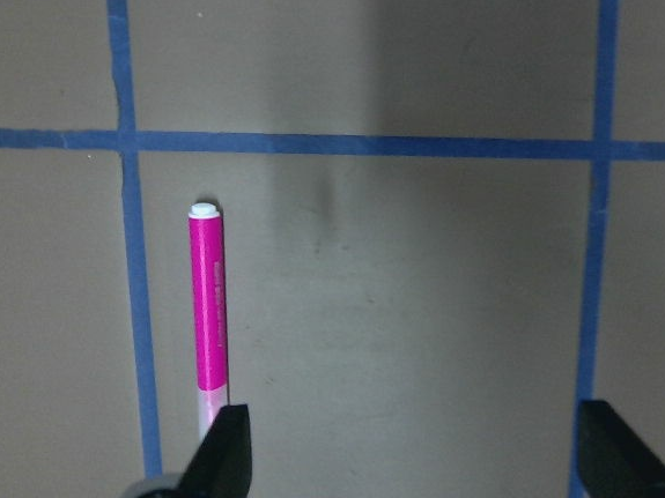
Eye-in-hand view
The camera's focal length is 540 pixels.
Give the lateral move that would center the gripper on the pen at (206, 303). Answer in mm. Just about 98 millimeters to the left.
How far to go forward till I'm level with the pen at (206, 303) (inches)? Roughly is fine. 5 inches along the approach axis.
